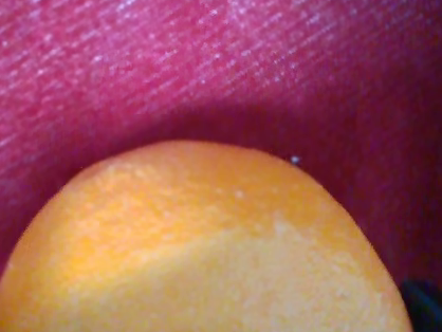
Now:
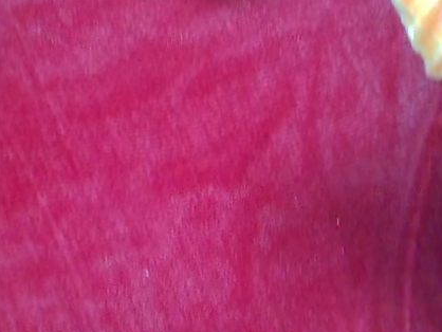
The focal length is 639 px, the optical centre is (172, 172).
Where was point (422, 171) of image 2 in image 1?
out of view
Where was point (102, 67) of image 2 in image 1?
out of view
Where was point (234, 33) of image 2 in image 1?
out of view
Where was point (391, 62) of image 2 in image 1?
out of view
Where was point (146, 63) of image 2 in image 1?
out of view
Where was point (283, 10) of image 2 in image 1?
out of view
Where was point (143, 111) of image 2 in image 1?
out of view
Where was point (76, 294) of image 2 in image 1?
out of view
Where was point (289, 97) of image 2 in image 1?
out of view
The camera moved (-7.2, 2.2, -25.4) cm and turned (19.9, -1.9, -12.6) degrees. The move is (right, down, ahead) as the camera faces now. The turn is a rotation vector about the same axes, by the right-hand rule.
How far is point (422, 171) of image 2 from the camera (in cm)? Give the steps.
In image 1: out of view, so can't triangulate
Depth by eye: about 37.5 cm
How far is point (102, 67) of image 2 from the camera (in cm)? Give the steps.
In image 1: out of view, so can't triangulate
Depth by eye: about 36.6 cm
